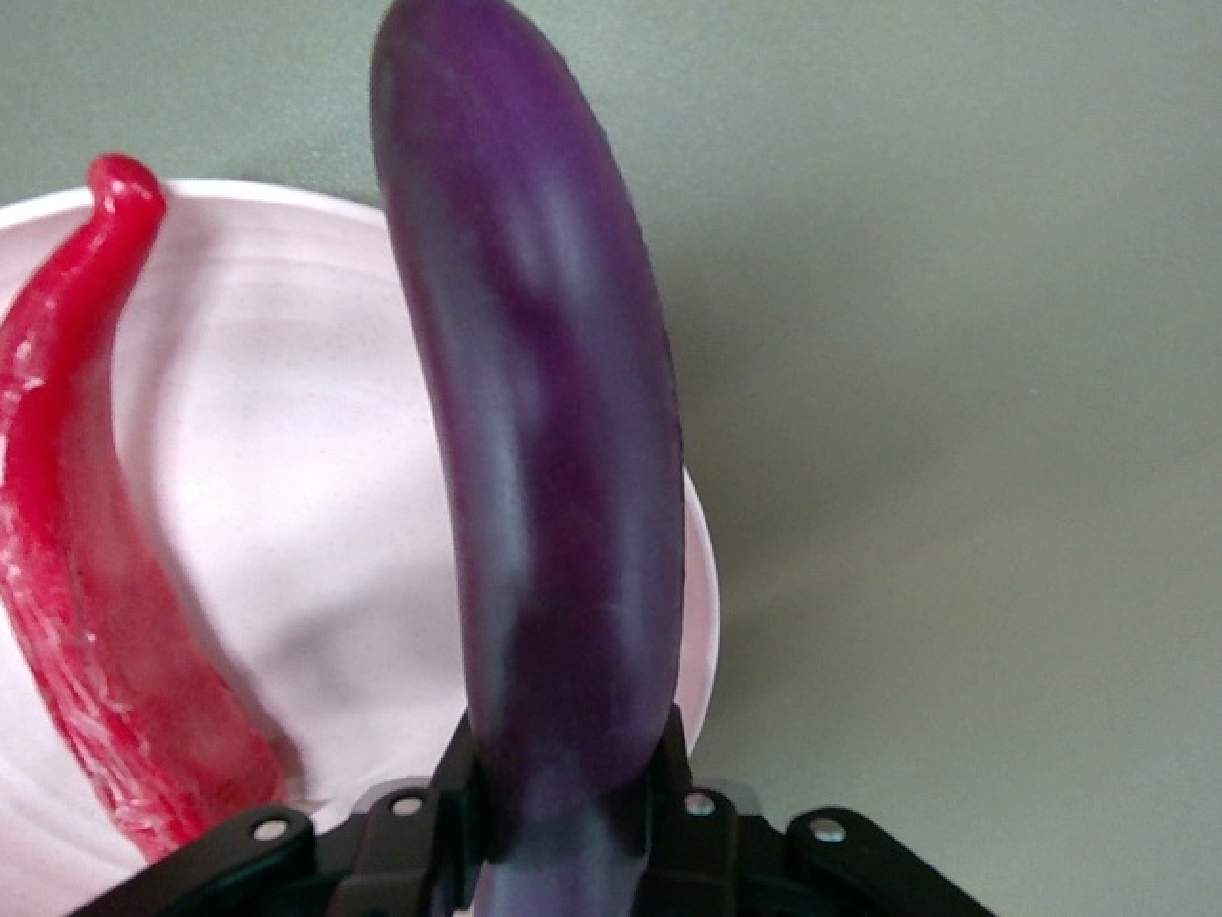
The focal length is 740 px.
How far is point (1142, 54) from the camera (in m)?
0.173
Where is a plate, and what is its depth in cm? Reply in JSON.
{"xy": [273, 421], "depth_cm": 16.5}
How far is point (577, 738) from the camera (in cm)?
12.0
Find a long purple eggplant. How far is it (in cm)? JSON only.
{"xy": [516, 234], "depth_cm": 9.8}
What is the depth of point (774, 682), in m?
0.212
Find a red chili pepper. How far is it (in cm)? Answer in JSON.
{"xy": [167, 746], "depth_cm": 15.9}
